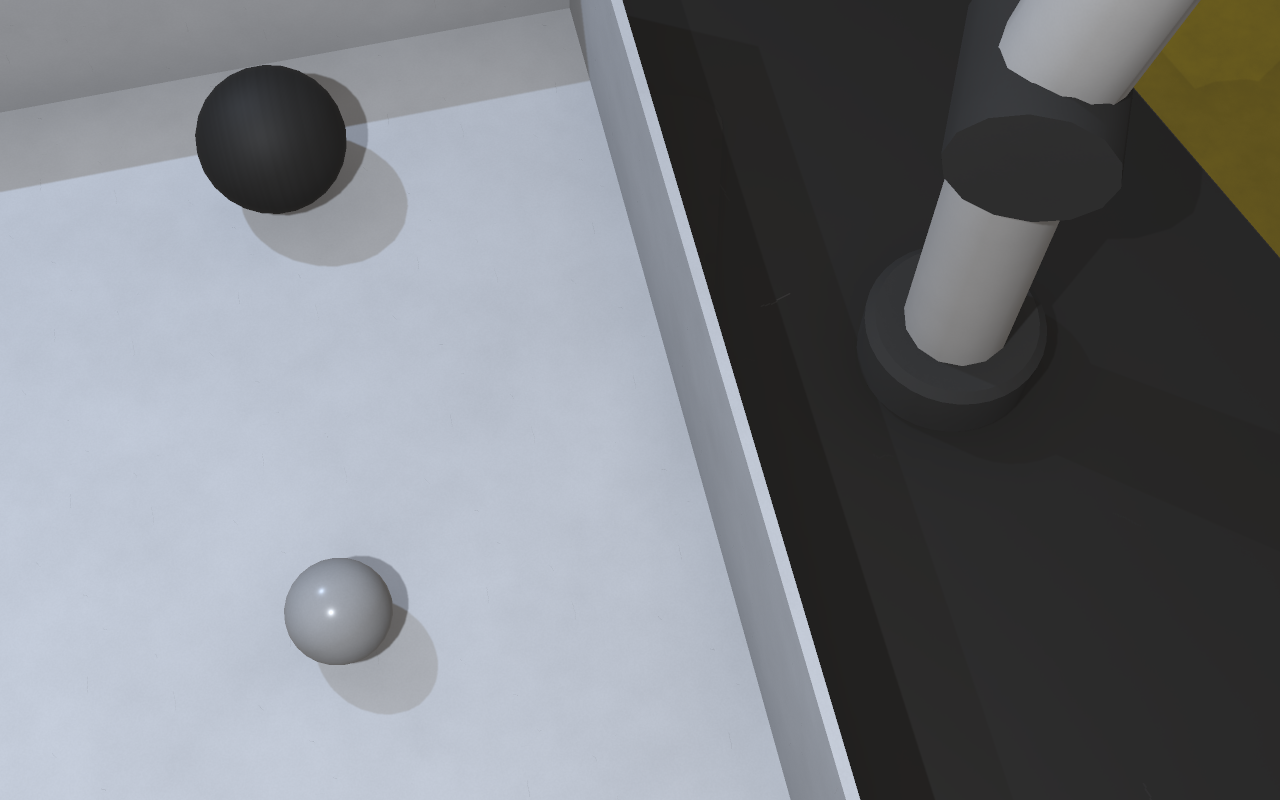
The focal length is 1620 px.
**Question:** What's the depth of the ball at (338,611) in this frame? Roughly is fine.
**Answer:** ~63 centimetres

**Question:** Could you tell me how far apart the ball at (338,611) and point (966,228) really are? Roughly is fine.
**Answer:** ~28 centimetres

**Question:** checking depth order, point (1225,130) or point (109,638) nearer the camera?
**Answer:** point (109,638)

